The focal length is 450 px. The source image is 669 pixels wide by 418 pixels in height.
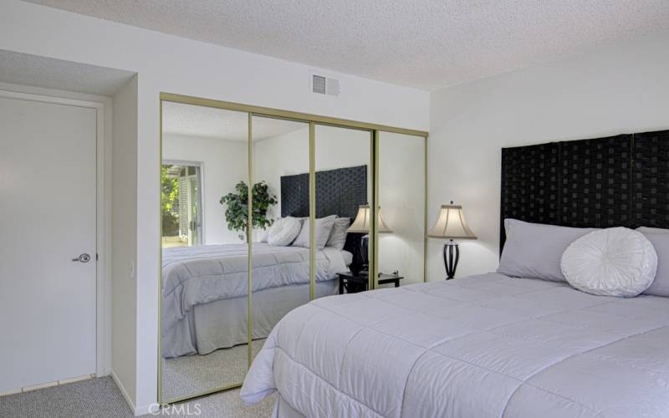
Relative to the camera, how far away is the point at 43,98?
126 inches

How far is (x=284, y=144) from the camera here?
3.45 meters

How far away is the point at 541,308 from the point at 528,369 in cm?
90

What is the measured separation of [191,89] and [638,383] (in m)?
2.78

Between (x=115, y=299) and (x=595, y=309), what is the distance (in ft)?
10.3

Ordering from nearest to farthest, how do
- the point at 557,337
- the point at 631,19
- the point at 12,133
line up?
the point at 557,337 < the point at 631,19 < the point at 12,133

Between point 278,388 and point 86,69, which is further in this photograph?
point 86,69

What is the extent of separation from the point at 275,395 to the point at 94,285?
1631 mm

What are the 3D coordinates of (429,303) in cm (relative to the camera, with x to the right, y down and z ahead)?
(49, 48, 230)

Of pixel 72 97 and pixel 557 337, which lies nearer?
pixel 557 337

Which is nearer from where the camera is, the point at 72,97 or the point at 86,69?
the point at 86,69

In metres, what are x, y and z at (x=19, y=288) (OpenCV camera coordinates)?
(-2.22, 0.56, 3.15)

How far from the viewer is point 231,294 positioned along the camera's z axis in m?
3.19

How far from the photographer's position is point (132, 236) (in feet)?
9.45

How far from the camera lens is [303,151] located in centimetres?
354

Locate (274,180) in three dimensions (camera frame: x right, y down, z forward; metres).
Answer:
(-0.45, -0.21, 3.37)

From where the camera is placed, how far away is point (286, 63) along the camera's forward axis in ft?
11.2

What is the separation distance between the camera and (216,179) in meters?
3.17

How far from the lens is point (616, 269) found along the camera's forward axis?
8.14 ft

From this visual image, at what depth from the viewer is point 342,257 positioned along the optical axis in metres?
3.84

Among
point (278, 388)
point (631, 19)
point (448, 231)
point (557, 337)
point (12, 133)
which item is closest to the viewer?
point (557, 337)

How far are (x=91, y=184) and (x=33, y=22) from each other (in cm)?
129

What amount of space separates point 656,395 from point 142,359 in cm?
264
